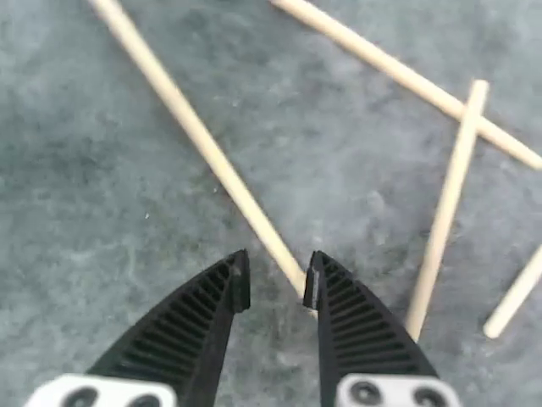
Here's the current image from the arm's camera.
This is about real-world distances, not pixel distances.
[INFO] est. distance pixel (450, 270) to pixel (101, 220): 5.6 inches
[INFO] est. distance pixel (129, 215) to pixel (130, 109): 1.5 inches
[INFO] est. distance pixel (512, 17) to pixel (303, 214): 4.7 inches
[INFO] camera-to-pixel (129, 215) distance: 5.6 inches
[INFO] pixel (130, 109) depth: 5.4 inches
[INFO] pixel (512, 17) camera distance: 6.2 inches
